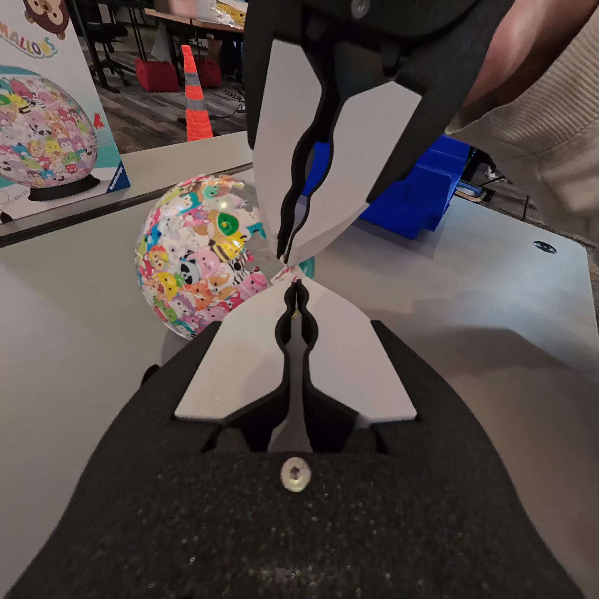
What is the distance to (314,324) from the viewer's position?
0.094 meters

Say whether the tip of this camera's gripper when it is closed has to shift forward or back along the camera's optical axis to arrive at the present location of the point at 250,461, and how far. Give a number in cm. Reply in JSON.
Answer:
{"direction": "back", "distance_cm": 9.2}

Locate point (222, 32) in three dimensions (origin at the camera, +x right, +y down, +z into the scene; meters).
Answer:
(-0.648, -2.260, 2.128)

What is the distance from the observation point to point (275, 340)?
8.6cm

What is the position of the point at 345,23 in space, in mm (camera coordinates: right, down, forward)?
(17, -99, 90)

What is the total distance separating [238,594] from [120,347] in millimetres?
230

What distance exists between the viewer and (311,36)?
0.095 metres

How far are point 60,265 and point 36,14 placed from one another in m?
0.243

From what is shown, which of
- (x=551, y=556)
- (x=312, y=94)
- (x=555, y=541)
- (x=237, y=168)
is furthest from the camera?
(x=237, y=168)

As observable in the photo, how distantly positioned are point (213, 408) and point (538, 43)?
8.77 inches

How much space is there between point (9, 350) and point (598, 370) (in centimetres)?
54.9

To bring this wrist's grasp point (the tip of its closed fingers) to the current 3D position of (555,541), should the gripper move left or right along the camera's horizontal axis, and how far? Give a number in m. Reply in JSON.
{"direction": "right", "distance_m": 0.168}

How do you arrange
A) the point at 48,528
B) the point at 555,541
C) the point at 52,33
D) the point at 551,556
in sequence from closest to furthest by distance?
1. the point at 551,556
2. the point at 48,528
3. the point at 555,541
4. the point at 52,33

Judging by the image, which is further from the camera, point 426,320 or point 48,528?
point 426,320

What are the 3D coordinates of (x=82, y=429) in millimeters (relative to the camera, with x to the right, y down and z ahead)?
(-148, 89, 172)

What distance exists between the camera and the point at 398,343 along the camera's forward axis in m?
0.085

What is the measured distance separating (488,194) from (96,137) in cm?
289.0

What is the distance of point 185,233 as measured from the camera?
137 millimetres

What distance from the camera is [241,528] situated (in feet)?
0.139

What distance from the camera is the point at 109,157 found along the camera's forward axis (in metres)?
0.352

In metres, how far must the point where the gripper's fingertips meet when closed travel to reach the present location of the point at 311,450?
0.125

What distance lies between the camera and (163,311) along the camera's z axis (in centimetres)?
15.7

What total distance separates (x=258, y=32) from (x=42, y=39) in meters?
0.331

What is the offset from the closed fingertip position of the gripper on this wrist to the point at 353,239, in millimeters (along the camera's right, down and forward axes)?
(82, -80, 230)

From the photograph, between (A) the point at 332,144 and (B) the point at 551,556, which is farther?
(A) the point at 332,144

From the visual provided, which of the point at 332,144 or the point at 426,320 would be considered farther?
the point at 426,320

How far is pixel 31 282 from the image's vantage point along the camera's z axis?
24.8cm
